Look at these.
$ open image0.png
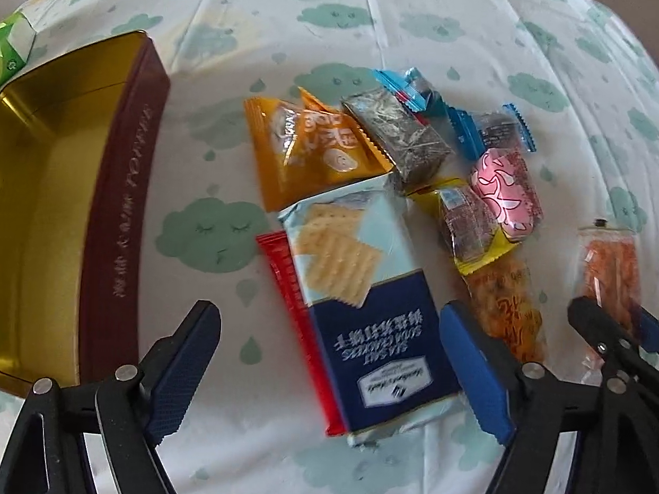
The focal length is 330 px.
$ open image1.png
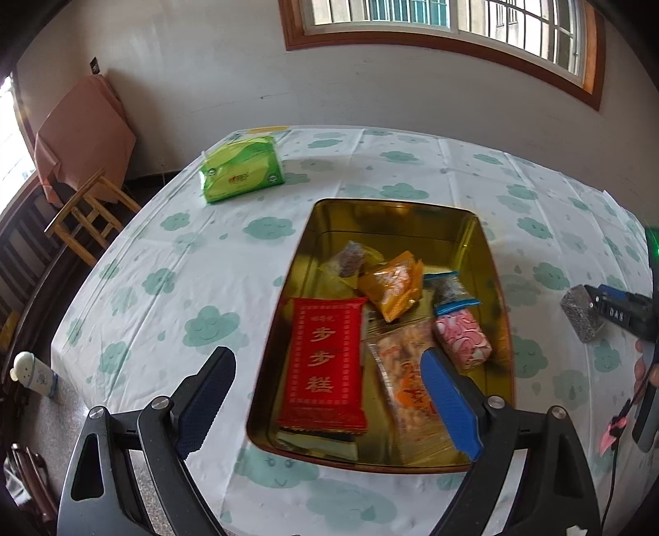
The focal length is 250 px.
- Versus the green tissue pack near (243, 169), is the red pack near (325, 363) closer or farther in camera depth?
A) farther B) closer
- B
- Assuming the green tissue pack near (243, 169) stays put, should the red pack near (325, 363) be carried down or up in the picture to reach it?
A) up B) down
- A
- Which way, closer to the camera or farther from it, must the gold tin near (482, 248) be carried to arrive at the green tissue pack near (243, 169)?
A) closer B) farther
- B
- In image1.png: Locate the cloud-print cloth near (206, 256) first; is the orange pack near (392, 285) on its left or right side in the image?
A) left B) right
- B
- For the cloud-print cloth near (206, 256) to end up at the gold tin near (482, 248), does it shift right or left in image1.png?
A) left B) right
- B
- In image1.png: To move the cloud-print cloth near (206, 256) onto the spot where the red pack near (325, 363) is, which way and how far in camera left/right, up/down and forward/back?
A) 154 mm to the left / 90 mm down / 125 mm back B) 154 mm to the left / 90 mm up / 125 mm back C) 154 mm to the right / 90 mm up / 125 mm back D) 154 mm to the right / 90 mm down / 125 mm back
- D
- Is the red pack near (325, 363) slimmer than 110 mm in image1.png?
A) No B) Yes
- B
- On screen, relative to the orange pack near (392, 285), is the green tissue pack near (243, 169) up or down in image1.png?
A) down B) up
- B
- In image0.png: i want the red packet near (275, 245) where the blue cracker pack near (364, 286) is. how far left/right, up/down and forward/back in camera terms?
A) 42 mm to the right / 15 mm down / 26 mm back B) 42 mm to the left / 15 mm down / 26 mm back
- A
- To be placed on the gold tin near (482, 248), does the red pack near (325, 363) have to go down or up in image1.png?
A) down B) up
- B
